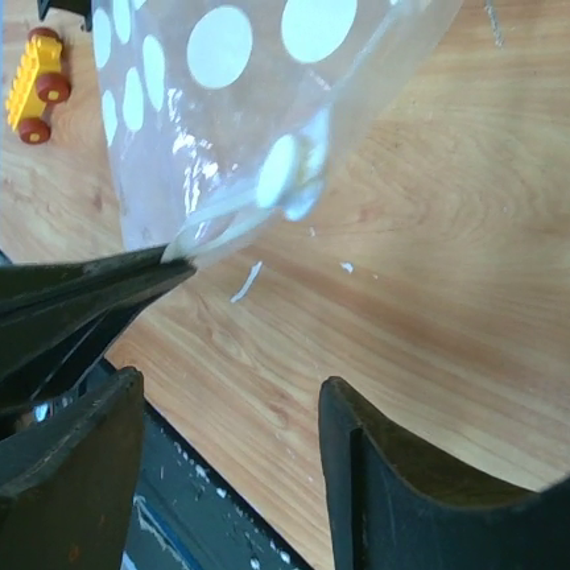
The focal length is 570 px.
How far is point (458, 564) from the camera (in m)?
0.051
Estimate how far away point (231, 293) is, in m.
0.302
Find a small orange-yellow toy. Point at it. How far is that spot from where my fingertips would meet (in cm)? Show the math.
Where the fingertips would meet: at (230, 381), depth ~ 14.9 cm
Small orange-yellow toy: at (42, 86), depth ~ 47.4 cm
Forward = object depth - fingertip depth = 47.4 - 14.9 = 32.5 cm
Right of the fingertips ~ -17.1 cm
Down from the fingertips ~ -20.9 cm
Total distance = sqrt(forward**2 + right**2 + down**2) = sqrt(32.5**2 + (-17.1)**2 + (-20.9)**2) = 42.3 cm
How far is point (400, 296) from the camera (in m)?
0.211
